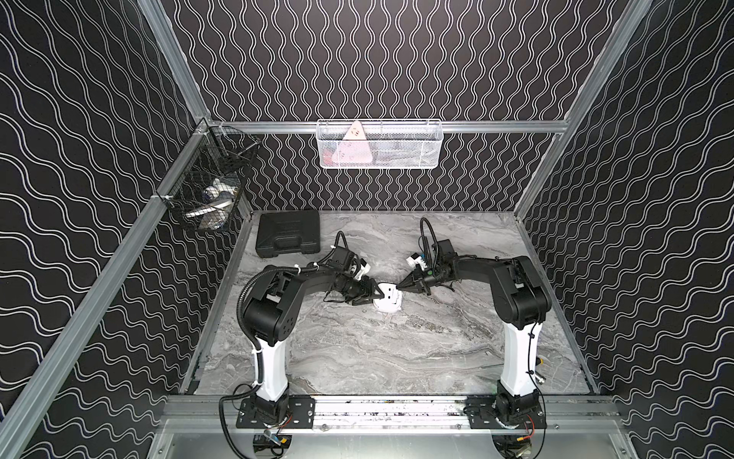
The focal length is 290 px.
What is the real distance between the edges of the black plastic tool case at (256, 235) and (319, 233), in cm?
23.8
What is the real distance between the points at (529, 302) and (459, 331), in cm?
37.2
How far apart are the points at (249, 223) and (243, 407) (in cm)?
71.9
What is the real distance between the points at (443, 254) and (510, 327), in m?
0.325
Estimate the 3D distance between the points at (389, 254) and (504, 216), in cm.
54.0
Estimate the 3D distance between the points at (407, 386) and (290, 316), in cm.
45.7
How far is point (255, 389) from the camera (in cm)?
61.6
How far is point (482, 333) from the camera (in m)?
0.902
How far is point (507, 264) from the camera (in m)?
0.630
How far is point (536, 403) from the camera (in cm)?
66.3
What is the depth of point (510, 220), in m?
1.209
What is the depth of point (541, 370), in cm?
83.1
